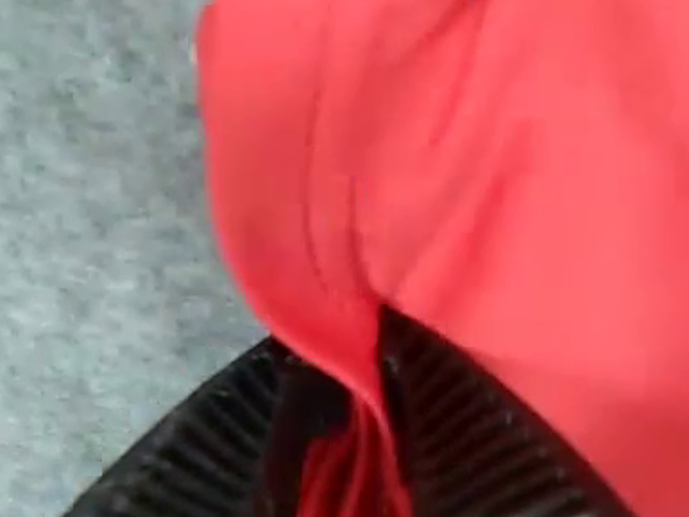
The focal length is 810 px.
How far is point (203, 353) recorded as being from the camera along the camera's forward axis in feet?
0.422

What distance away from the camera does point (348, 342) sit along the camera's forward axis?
0.365 ft

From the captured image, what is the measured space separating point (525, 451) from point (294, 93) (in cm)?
5.0

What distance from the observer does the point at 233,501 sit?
9.4 centimetres

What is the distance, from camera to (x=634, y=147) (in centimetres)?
9.4

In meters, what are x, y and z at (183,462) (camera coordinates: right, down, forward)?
(-0.019, 0.024, 0.099)

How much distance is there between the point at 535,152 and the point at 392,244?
0.022 meters

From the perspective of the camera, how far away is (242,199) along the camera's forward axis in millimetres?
105

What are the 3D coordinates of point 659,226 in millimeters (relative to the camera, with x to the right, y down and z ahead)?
(38, -4, 98)

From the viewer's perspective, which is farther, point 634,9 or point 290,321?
point 290,321

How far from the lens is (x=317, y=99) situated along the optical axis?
9.7 cm

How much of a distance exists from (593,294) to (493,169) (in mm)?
21

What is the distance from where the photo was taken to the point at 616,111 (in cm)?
9.2

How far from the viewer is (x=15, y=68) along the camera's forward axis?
10.7cm

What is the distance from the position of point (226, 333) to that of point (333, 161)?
0.038m

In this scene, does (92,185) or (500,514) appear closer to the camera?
(500,514)

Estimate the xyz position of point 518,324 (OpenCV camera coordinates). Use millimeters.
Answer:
(23, 9, 107)

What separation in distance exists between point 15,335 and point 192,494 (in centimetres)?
5.5

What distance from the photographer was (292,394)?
0.112m

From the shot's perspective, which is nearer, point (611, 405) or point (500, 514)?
point (500, 514)

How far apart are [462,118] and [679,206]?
2.8 cm
